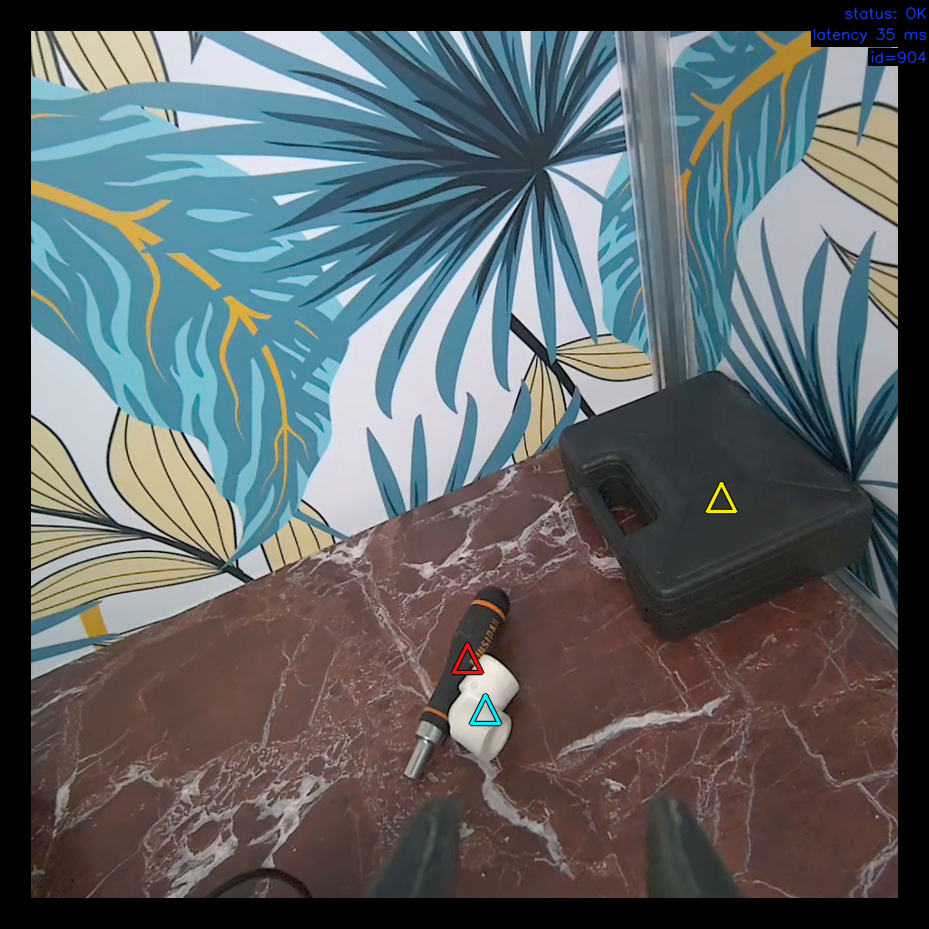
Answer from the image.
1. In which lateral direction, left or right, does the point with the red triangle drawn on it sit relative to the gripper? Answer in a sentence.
The point with the red triangle drawn on it lies to the gripper's left.
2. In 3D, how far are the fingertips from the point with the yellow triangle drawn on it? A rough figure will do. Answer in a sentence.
From the fingertips, the distance to the point with the yellow triangle drawn on it comes to 41 centimetres.
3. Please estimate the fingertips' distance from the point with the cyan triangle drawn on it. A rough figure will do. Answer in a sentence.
The Euclidean distance from the gripper fingertips to the point with the cyan triangle drawn on it is 35 centimetres.
